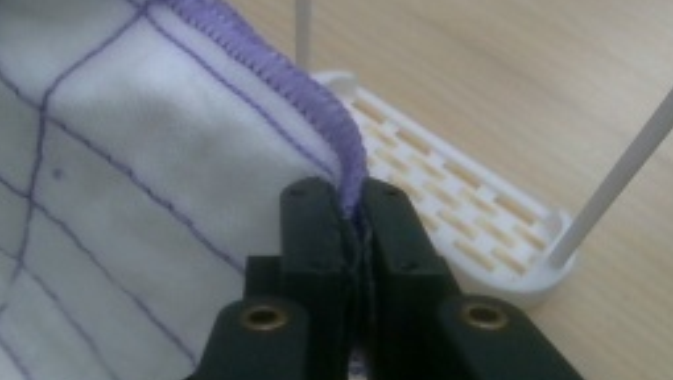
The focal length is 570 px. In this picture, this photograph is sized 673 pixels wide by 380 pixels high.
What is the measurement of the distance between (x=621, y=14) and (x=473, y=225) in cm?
23.6

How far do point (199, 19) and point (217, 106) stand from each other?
0.061 feet

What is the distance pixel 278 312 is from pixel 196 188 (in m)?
0.043

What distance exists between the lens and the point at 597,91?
36.9 centimetres

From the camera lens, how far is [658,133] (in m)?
0.196

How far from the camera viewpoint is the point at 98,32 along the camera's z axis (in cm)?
11.6

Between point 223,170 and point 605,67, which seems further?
point 605,67

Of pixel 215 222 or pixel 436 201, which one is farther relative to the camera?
pixel 436 201

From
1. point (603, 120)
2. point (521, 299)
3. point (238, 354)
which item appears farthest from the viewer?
point (603, 120)

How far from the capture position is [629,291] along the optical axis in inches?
11.31

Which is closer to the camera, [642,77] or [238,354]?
[238,354]

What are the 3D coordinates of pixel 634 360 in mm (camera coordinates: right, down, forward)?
(132, 76, 267)

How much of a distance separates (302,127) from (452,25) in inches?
12.81

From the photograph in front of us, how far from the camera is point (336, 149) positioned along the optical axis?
9.9cm

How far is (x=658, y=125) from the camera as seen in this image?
0.635 ft

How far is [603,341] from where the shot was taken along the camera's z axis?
0.888 ft

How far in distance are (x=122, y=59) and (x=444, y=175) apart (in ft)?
0.715

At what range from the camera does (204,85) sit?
0.099 m

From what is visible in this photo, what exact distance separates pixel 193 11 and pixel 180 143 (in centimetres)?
2.5

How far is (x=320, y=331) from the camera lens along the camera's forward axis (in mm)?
76

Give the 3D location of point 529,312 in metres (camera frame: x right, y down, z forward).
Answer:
(0.089, 0.057, 0.275)

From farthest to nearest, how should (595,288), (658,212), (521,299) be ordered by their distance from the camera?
(658,212)
(595,288)
(521,299)

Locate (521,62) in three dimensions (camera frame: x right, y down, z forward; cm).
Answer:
(11.8, -8.2, 38.0)
